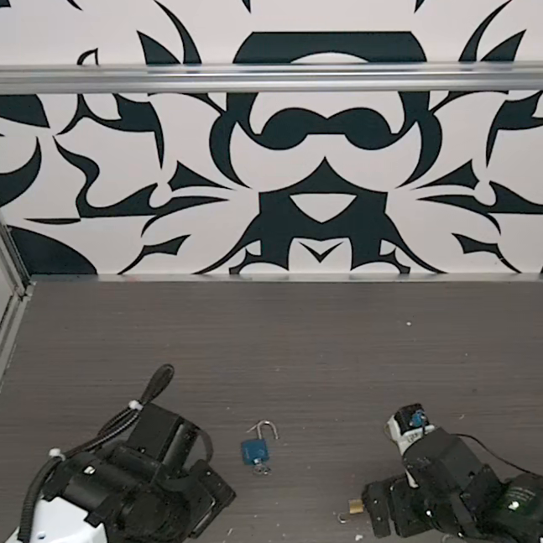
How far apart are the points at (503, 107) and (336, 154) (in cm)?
27.7
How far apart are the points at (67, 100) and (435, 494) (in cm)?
81.0
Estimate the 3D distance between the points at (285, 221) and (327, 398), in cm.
34.6
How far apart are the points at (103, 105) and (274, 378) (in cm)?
52.1
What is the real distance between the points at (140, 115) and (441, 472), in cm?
73.9
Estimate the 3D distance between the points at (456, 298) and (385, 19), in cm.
53.2
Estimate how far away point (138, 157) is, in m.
1.076
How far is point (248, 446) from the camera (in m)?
0.998
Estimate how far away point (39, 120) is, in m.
1.009
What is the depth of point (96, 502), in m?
0.540
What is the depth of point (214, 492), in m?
0.738
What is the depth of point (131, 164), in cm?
108.9
